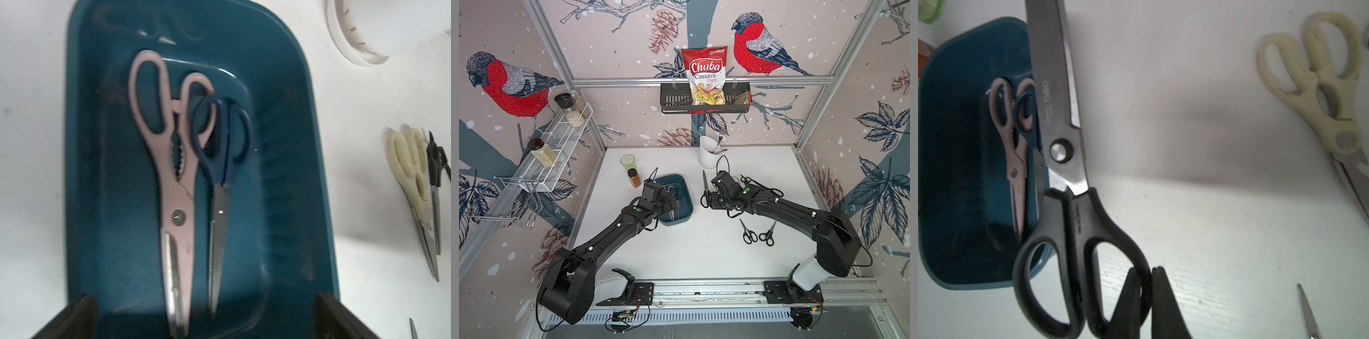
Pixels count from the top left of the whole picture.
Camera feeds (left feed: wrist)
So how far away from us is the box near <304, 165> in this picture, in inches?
7.4 inches.
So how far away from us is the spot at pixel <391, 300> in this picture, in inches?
12.0 inches.
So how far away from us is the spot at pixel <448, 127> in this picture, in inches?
17.3 inches.
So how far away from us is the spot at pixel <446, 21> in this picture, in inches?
10.1 inches.
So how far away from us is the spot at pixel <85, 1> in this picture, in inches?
4.6 inches.
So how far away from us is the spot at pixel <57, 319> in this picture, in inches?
2.9 inches.
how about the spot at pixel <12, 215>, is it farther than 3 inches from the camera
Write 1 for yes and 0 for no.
1
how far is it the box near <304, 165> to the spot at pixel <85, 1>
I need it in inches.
~6.7 inches
